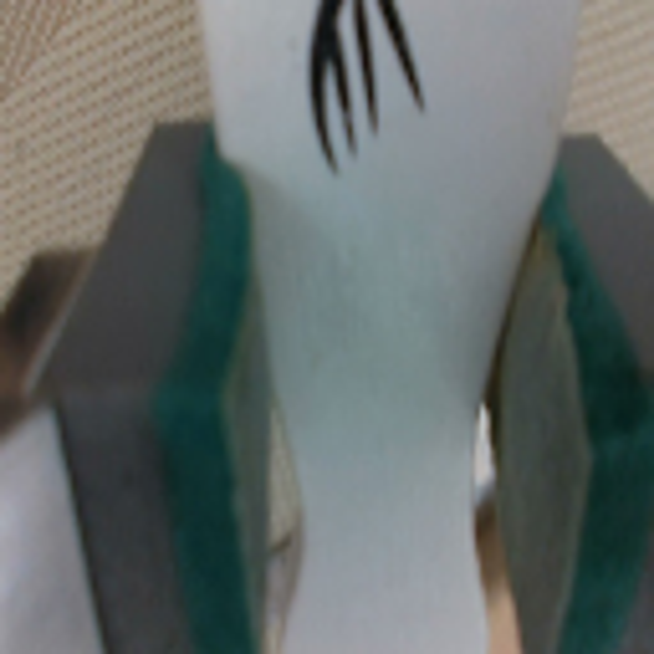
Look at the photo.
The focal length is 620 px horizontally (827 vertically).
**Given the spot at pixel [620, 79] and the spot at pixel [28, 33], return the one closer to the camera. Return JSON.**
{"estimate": "spot at pixel [28, 33]"}

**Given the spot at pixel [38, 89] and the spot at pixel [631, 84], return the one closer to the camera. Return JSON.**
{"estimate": "spot at pixel [38, 89]"}

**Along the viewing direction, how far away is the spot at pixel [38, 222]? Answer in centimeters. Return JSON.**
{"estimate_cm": 13.1}

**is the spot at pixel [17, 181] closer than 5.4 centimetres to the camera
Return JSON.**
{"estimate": false}

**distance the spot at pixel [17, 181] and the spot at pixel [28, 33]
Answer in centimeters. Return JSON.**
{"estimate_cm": 2.3}

